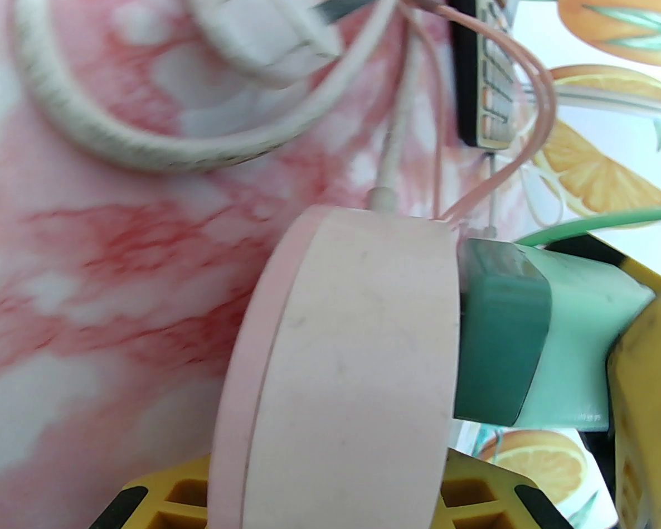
**Compare the depth of the point at (291, 473) and the point at (344, 159). Which is farther? Answer in a sentence.**
The point at (344, 159), it's more distant.

**Roughly how much farther back than the point at (445, 331) is the point at (340, 67)? Answer in a sentence.**
The point at (340, 67) is 4.9 cm farther back.

**Work out how far the point at (206, 151) is from the camera's viewpoint. Tell me briefly.**
Depth: 7.7 cm.

**Report the depth value at the point at (374, 288). Answer in a sentence.**
The camera is 6.2 cm from the point at (374, 288).

**Quick one: depth of the point at (622, 233)? Answer in a sentence.**
It's roughly 52.4 cm from the lens.

**Not the pixel distance, the real one: how far is the point at (206, 151) from the point at (344, 159)? Tell me briefly.**
~5.7 cm

